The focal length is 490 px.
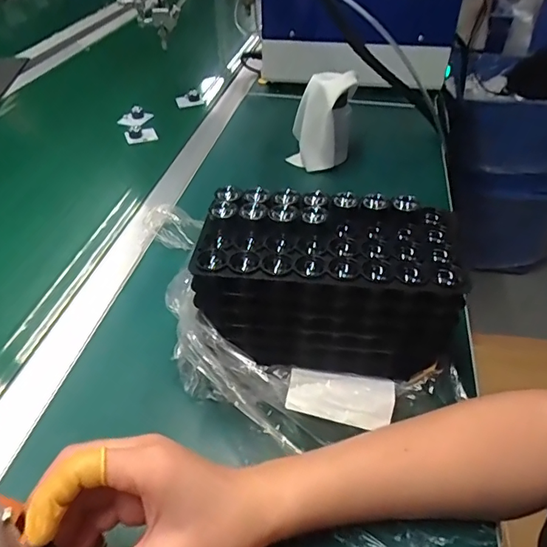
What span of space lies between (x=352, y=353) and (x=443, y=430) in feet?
0.288

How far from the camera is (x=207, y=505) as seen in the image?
256 mm

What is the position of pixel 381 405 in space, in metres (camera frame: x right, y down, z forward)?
(0.080, 0.098, 0.363)

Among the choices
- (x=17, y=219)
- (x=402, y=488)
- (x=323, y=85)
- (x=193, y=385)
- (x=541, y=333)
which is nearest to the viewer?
(x=402, y=488)

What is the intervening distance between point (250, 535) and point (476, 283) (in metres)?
1.440

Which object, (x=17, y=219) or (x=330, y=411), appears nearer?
(x=330, y=411)

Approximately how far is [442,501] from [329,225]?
0.200 metres

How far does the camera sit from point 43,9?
5.550ft

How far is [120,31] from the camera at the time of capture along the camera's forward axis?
3.587 ft

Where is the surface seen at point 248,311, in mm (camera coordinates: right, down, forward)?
(-19, 28, 364)

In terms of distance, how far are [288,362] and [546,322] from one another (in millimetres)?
1544

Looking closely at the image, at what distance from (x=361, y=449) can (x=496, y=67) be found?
137.6cm

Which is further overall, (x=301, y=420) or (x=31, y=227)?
(x=31, y=227)

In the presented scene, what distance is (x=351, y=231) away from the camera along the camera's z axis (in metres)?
0.375

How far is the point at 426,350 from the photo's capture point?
37.1 cm

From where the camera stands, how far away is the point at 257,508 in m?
0.271

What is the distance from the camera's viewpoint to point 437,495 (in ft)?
1.005

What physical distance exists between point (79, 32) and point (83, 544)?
115.0cm

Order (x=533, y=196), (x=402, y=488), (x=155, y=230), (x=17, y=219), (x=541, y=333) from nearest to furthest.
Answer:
(x=402, y=488) < (x=155, y=230) < (x=17, y=219) < (x=533, y=196) < (x=541, y=333)

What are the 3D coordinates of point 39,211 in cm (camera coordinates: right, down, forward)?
(-44.3, -11.7, 92.3)

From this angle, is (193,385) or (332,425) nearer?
(332,425)

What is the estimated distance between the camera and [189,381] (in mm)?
412

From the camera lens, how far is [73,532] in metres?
0.265
